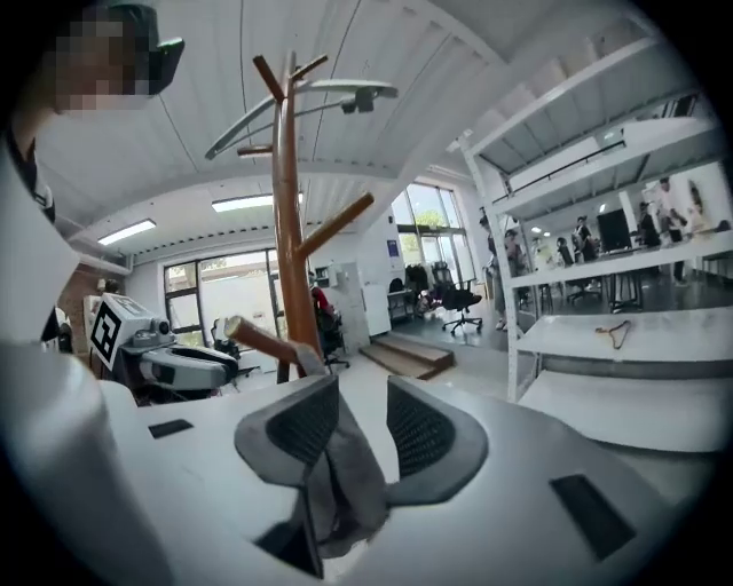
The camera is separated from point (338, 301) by 328 centimetres.
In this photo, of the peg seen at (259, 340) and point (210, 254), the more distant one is point (210, 254).
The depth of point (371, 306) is 339 centimetres.
